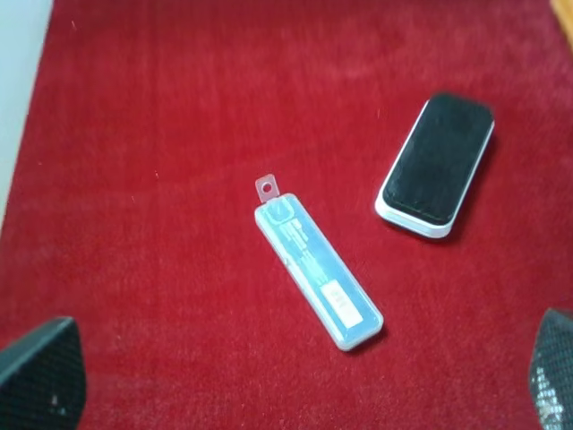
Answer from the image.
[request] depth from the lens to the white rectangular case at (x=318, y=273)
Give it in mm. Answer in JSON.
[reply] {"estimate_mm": 388}
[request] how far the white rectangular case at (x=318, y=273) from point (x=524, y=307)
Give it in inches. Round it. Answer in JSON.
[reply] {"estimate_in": 6}
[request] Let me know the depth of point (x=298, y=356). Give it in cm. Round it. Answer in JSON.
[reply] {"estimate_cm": 37}
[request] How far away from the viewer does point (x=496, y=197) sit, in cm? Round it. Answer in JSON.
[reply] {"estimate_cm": 44}
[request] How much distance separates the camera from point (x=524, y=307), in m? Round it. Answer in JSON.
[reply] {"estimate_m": 0.39}
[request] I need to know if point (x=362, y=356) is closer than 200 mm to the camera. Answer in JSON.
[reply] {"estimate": false}
